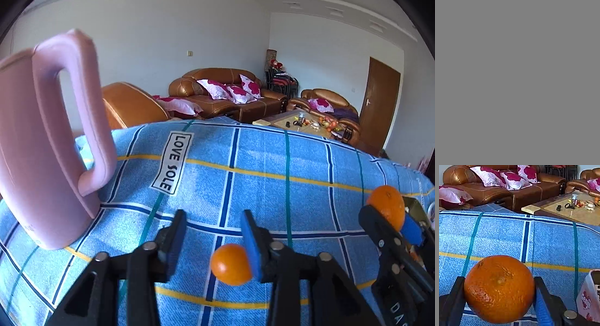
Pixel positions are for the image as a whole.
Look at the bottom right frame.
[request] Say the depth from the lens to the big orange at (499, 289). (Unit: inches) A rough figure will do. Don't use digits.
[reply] Four inches.
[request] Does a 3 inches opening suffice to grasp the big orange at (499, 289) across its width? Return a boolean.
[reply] True
